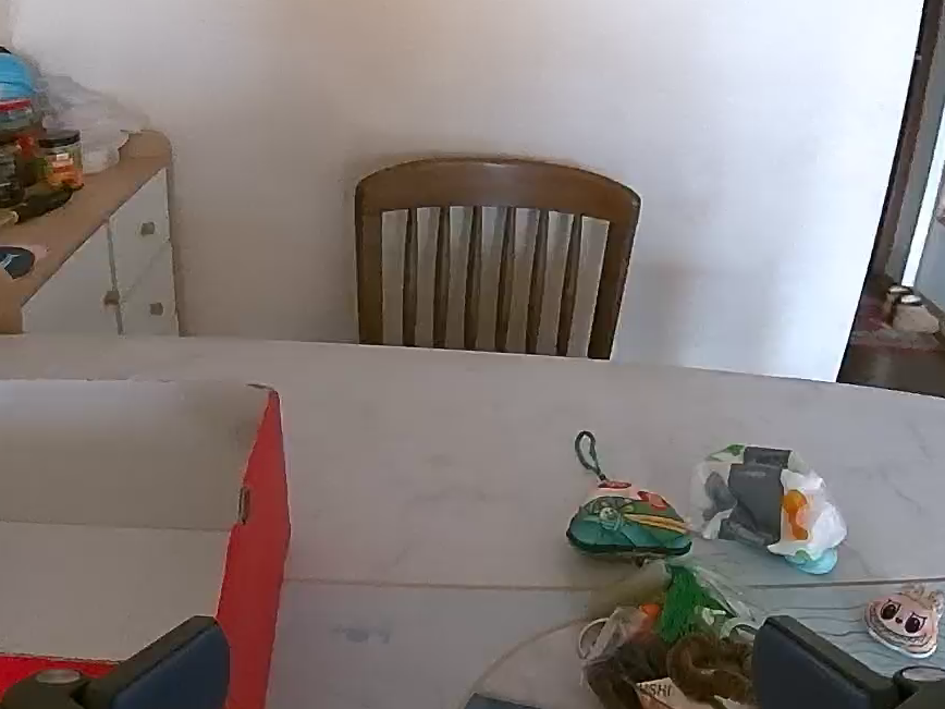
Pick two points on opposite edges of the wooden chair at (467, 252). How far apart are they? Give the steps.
Real size ≈ 42.7 cm
Edges: (355, 245), (629, 263)
Apparent size = √((629 − 355)² + (263 − 245)²) = 275 px
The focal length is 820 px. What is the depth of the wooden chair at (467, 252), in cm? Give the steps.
Distance = focal length × real size / apparent size = 820 × 42.7 / 275 = 127.3 cm
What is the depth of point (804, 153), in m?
1.292
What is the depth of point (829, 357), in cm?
152.5
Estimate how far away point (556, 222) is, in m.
1.273
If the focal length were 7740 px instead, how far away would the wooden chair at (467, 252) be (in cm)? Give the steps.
Distance = focal length × real size / apparent size = 7740 × 42.7 / 275 = 1201.8 cm
